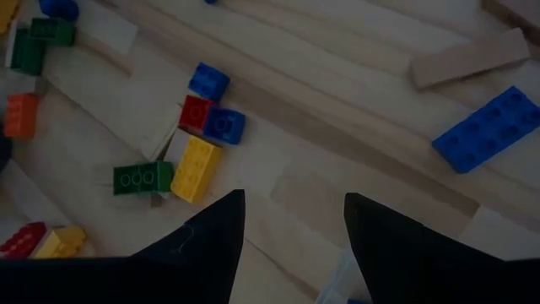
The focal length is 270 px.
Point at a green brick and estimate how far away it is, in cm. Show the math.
Location: (53, 30)
Endpoints: (51, 45), (53, 19)
Size in pixels = √((53 − 51)² + (45 − 19)²) = 26 px
Physical size ≈ 3.6 cm
Distance = focal length × physical size / size in pixels = 270 × 3.6 / 26 = 37.4 cm
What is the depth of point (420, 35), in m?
0.237
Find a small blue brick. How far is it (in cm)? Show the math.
Location: (504, 121)
Endpoints: (475, 112), (501, 150)
Size in pixels = √((501 − 475)² + (150 − 112)²) = 46 px
Physical size ≈ 3.2 cm
Distance = focal length × physical size / size in pixels = 270 × 3.2 / 46 = 18.8 cm
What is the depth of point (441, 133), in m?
0.224
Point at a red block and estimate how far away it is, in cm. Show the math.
Location: (196, 109)
Endpoints: (193, 129), (201, 98)
Size in pixels = √((201 − 193)² + (129 − 98)²) = 32 px
Physical size ≈ 3.2 cm
Distance = focal length × physical size / size in pixels = 270 × 3.2 / 32 = 27.0 cm
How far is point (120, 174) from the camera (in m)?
0.294
